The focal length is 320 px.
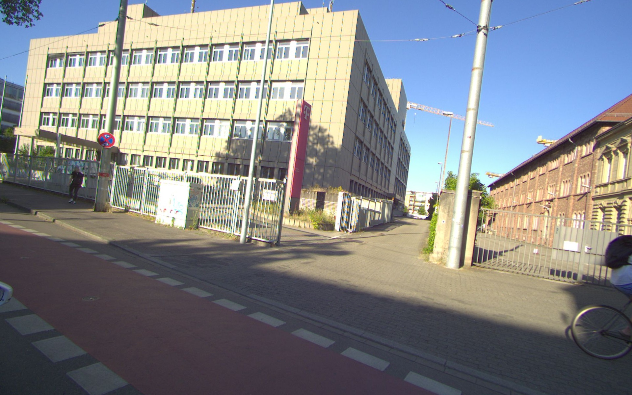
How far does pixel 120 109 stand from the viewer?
46960mm

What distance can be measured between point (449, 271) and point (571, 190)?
1292 inches

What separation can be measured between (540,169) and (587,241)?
42.5 meters

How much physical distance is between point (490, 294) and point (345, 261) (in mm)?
3640

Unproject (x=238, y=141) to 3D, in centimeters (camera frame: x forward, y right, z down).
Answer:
(3967, -965, -765)

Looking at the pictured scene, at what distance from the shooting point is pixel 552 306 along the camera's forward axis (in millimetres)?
6834

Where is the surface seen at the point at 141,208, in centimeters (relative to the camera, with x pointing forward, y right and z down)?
(1411, -765, 7)

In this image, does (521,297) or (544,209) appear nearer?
(521,297)

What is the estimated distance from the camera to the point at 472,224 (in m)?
10.6

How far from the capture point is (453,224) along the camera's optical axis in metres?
10.1

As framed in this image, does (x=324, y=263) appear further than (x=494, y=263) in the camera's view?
No

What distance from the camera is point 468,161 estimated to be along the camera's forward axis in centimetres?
997

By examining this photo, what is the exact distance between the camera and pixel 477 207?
1054 centimetres

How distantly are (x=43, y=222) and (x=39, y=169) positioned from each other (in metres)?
12.3

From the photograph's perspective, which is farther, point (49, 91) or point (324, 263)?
point (49, 91)

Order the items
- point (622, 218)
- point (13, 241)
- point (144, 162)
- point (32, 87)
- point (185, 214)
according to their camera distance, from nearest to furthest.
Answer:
point (13, 241) < point (185, 214) < point (622, 218) < point (144, 162) < point (32, 87)

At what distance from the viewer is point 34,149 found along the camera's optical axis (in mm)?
47992

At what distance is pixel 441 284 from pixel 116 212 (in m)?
12.9

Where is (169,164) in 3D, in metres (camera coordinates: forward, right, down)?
(43.39, -19.77, -5.40)

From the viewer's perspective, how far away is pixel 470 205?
10.6 m

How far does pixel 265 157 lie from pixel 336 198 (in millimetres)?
20537

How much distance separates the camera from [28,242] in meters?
6.76

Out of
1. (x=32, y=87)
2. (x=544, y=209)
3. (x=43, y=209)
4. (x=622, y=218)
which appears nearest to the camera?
(x=43, y=209)
